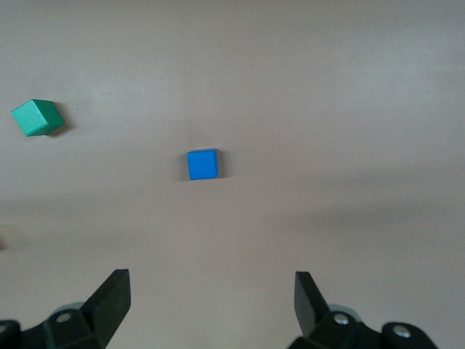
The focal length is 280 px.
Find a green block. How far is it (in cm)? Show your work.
Pixel: (38, 116)
Endpoints: (20, 127), (55, 107)
Apparent size = sqrt((55 - 20)**2 + (127 - 107)**2) = 40 px
True size ~ 6.9 cm
Depth = focal length * true size / apparent size = 280 * 6.9 / 40 = 48.3 cm
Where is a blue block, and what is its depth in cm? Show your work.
Pixel: (202, 163)
Endpoints: (201, 150), (204, 178)
Apparent size = sqrt((204 - 201)**2 + (178 - 150)**2) = 28 px
True size ~ 5.0 cm
Depth = focal length * true size / apparent size = 280 * 5.0 / 28 = 50.0 cm
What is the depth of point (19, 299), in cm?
61.1
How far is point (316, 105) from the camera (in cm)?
52.7
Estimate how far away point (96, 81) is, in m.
0.524
